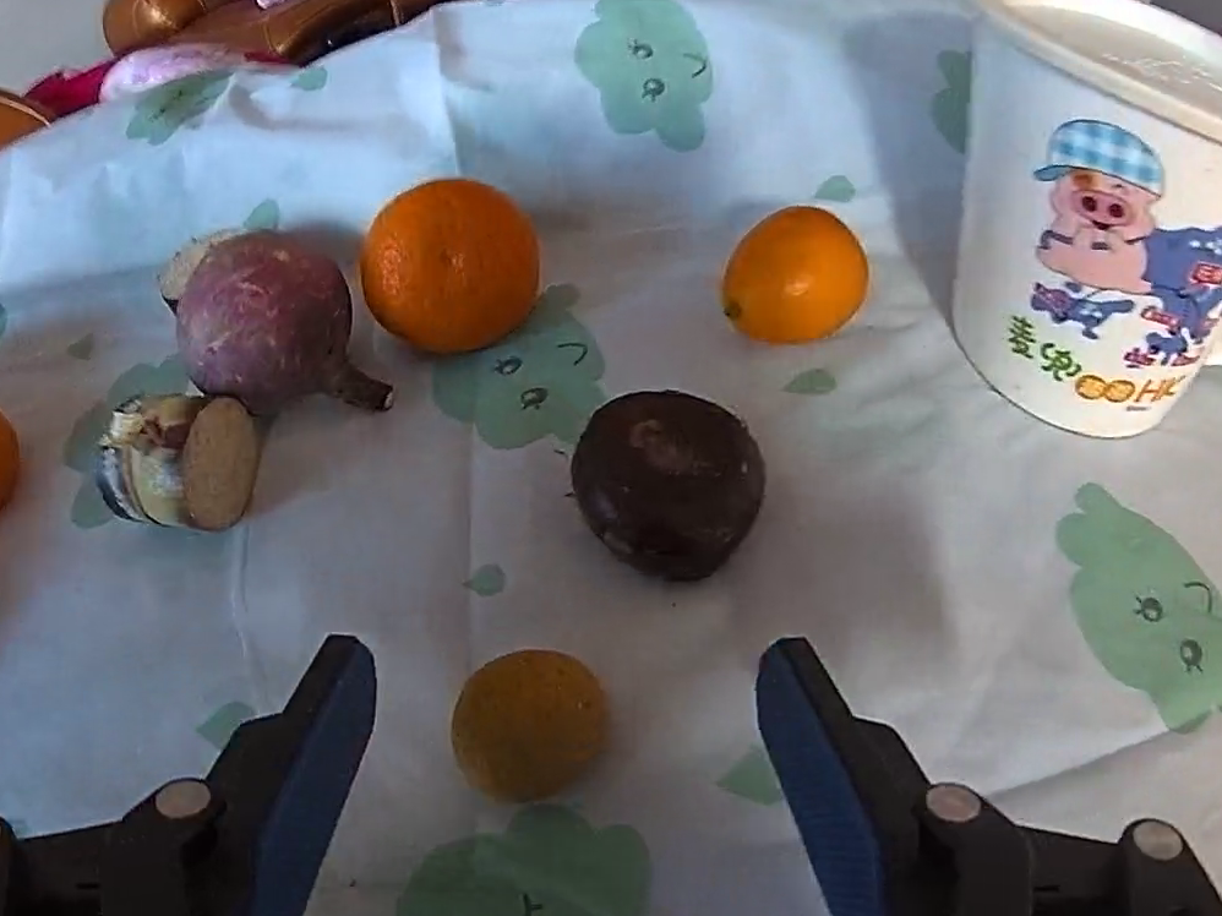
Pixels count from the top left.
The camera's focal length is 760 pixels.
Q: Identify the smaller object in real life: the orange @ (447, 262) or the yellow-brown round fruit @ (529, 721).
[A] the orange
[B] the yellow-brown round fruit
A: B
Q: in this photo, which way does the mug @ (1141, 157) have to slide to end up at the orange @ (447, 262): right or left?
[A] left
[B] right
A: A
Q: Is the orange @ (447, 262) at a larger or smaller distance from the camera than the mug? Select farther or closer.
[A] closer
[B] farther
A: B
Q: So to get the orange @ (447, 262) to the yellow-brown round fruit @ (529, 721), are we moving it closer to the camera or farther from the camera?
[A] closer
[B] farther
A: A
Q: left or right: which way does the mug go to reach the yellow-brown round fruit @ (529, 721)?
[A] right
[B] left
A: B
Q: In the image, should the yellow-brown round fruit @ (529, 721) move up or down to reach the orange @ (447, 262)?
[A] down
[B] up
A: B
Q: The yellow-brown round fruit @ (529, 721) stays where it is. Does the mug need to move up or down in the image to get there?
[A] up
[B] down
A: B
